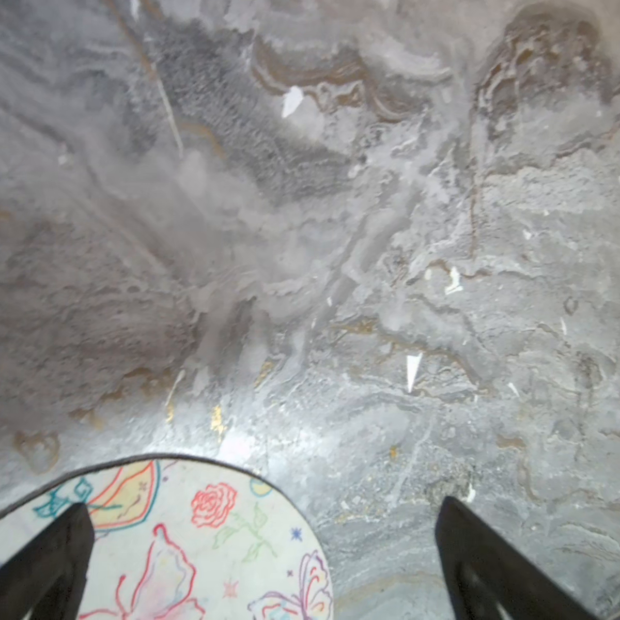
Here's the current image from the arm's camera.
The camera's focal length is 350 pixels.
The coaster near (x=205, y=547) is located 0.073 metres from the end effector's fingertips.
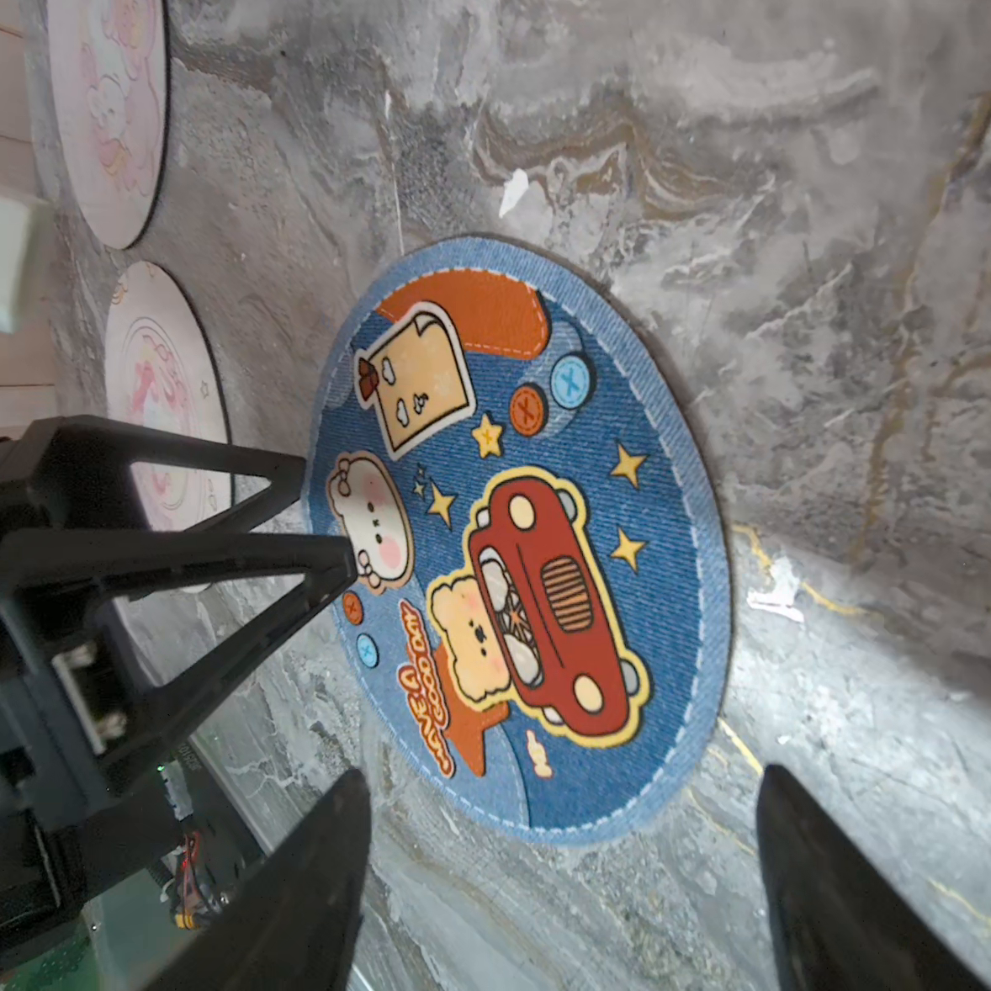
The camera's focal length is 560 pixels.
The coaster near (x=508, y=474) is located 0.092 metres from the end effector's fingertips.
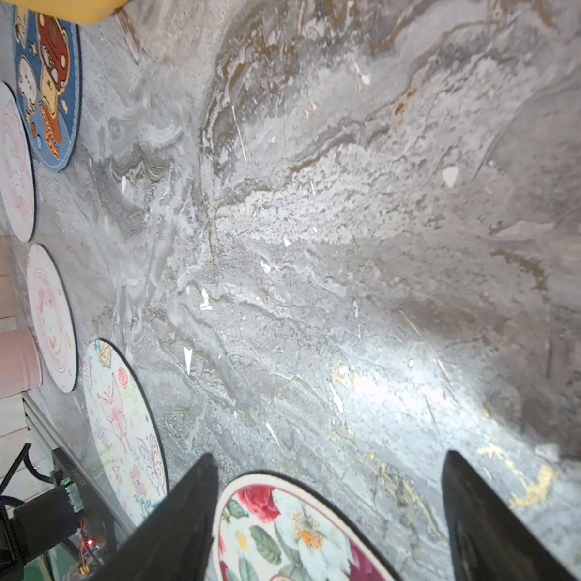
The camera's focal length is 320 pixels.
The blue coaster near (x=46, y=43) is located 0.418 metres from the end effector's fingertips.
